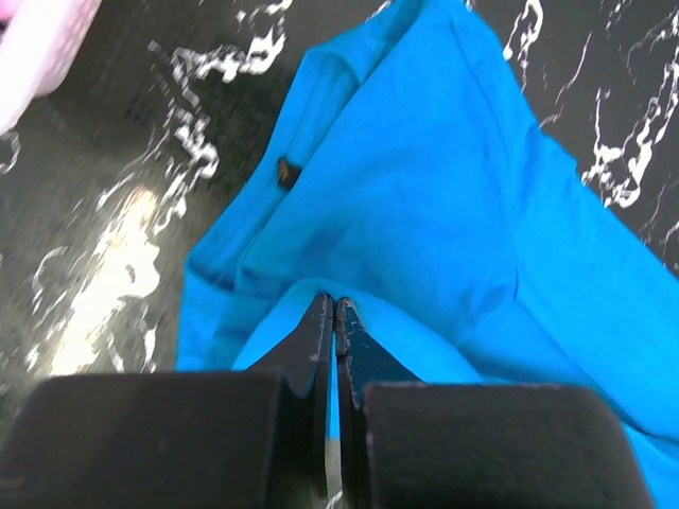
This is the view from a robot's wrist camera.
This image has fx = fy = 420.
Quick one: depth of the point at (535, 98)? That's 287 millimetres.
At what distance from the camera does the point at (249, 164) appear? Around 251 millimetres.
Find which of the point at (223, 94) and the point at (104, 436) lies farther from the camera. The point at (223, 94) is further.
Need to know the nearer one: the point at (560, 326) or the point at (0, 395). the point at (0, 395)
